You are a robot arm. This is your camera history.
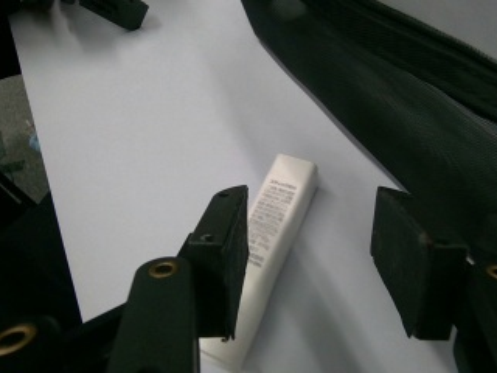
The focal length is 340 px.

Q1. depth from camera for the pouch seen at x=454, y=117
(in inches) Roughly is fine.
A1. 4

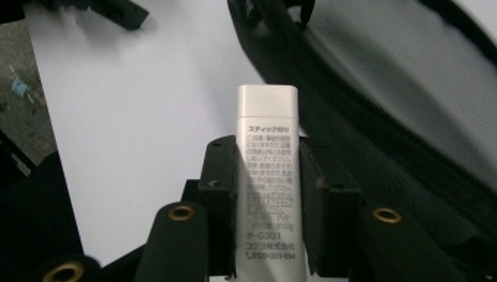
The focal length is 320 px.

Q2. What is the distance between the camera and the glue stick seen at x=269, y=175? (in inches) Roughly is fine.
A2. 4

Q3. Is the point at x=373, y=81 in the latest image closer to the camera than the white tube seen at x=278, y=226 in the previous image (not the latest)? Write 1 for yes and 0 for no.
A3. 0

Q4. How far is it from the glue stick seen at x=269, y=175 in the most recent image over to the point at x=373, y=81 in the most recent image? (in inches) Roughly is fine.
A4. 6

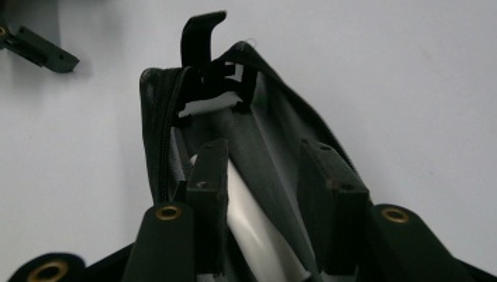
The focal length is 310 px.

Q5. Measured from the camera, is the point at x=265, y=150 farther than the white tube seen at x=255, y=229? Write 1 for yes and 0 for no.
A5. 1

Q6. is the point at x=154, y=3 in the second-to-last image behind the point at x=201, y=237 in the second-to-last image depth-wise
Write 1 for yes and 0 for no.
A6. 1

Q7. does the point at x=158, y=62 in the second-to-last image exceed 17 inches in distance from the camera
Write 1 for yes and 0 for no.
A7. 0

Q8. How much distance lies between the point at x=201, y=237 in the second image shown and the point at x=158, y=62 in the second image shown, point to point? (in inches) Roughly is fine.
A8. 8

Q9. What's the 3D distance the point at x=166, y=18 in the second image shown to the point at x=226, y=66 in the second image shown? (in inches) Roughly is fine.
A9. 3

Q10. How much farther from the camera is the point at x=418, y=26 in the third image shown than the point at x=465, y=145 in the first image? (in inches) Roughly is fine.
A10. 6

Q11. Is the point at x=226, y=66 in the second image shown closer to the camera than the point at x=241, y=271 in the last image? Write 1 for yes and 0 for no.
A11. 0

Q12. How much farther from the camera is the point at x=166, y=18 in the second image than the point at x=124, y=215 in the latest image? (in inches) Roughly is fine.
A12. 4

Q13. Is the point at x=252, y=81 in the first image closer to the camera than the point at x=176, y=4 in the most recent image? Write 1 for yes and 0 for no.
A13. 1

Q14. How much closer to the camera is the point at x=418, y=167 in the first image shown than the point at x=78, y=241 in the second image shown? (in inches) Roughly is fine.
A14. 6

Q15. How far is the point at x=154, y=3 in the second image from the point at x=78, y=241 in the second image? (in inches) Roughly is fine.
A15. 9

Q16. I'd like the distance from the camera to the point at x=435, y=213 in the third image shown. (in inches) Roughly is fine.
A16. 7

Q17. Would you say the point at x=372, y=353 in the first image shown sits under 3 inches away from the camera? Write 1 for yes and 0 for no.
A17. 0

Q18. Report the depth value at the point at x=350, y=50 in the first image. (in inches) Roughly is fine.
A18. 5

